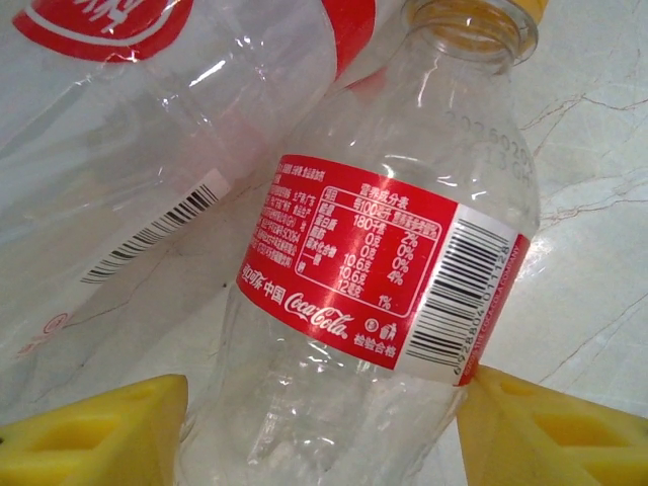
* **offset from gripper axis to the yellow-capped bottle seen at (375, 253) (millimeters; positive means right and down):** [9, -40]
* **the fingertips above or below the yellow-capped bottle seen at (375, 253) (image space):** below
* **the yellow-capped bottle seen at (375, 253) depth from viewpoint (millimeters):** 70
